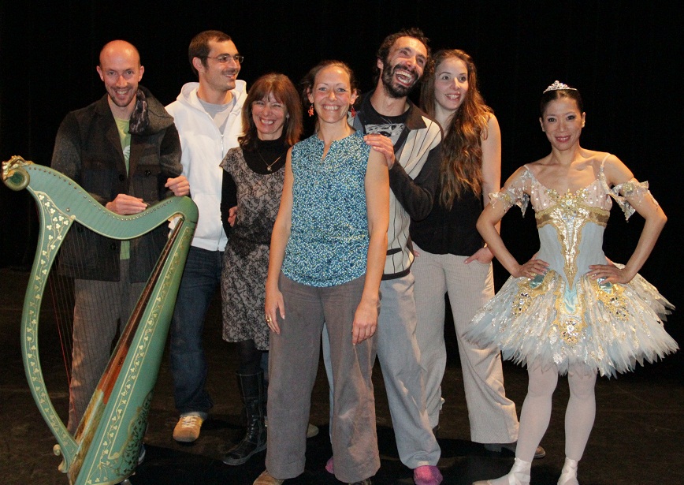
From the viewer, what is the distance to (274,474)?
2303mm

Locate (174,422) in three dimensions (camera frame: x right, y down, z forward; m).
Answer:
(-0.69, 0.74, 3.02)

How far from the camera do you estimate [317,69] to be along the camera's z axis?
7.35ft

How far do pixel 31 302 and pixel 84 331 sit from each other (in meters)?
0.60

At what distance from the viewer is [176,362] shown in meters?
2.90

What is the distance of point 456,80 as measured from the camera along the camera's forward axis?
2648 mm

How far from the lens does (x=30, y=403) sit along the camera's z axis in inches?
124

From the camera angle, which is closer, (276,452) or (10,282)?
(276,452)

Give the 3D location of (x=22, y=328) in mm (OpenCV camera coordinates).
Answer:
(-779, 210, 1799)

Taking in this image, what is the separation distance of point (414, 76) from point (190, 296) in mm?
1187

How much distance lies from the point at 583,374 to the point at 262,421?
3.75 feet

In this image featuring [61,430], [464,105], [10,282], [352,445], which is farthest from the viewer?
[10,282]

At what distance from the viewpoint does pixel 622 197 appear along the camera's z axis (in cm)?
238

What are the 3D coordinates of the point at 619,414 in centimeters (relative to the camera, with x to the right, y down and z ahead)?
(120, 74, 319)

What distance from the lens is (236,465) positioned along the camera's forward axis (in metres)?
2.60

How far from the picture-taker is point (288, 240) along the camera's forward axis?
229 cm

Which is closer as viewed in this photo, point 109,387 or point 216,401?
point 109,387

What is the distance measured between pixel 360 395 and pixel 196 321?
913 millimetres

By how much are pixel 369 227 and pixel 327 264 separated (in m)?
0.17

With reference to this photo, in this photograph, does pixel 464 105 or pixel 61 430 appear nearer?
pixel 61 430

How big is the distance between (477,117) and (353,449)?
1.24 m

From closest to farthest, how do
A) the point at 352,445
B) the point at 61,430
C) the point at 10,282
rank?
the point at 61,430, the point at 352,445, the point at 10,282

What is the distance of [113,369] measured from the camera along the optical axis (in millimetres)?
2199
